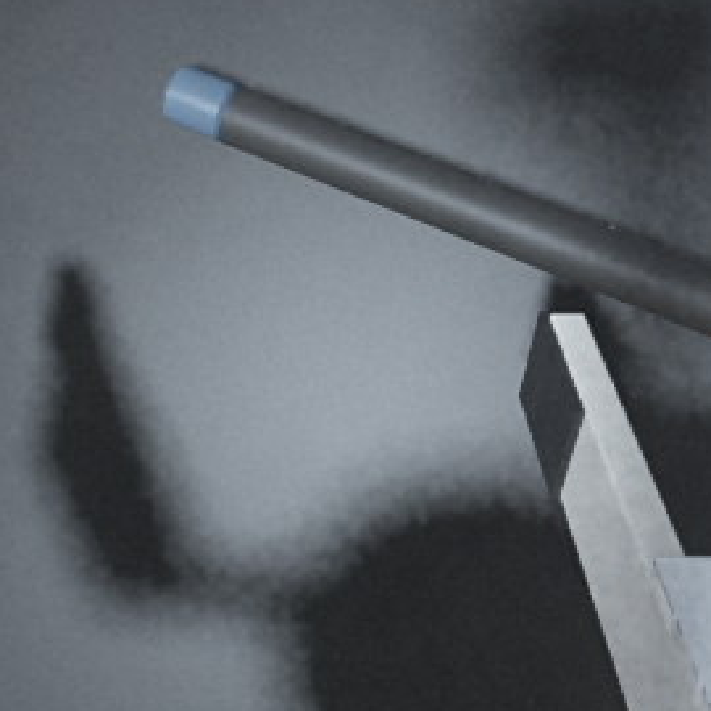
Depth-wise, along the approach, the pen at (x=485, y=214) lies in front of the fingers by 2.4 cm.
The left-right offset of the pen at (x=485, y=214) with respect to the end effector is 3.9 cm to the right.
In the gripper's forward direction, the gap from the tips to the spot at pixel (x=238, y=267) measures 3.5 cm.
